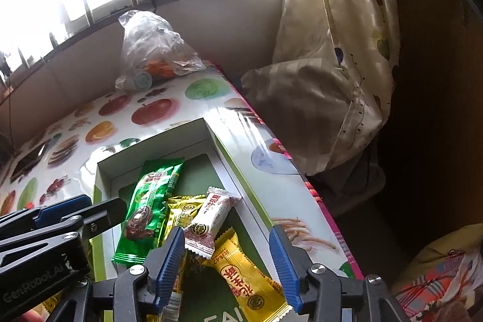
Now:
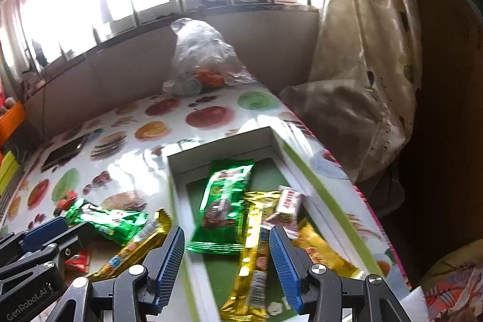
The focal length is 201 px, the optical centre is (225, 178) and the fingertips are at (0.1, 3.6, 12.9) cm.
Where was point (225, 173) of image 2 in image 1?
[152, 176]
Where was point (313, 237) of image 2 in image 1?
[234, 254]
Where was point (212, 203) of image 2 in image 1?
[135, 211]
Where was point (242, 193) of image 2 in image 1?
[165, 199]
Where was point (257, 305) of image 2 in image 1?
out of view
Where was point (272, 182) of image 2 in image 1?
[203, 183]
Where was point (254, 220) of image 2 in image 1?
[169, 232]
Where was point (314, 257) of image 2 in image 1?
[234, 277]
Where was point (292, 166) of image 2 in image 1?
[225, 163]
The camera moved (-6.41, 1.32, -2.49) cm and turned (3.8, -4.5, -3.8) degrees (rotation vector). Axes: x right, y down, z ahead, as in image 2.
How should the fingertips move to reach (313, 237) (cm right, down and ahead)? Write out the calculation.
In image 1: (234, 254)
Lens distortion: too large to triangulate
Depth by eye ≈ 15.9 cm
Right of the camera ≈ 7.7 cm
Down from the camera ≈ 5.2 cm
Offset = (right, down, depth) - fingertips = (7.7, 5.2, 15.9) - (0.1, 3.6, 12.9) = (7.6, 1.6, 3.0) cm
If I closed now, would that point be between the fingertips? no
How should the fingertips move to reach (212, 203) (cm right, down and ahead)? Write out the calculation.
In image 1: (135, 211)
Lens distortion: too large to triangulate
Depth by eye ≈ 21.4 cm
Right of the camera = (x - centre x) · depth / focal length = (212 - 225) · 21.4 / 201 = -1.4 cm
Down from the camera = (y - centre y) · depth / focal length = (203 - 178) · 21.4 / 201 = 2.7 cm
Offset = (right, down, depth) - fingertips = (-1.4, 2.7, 21.4) - (0.1, 3.6, 12.9) = (-1.5, -0.9, 8.5) cm
If I closed now, would that point be between the fingertips? no
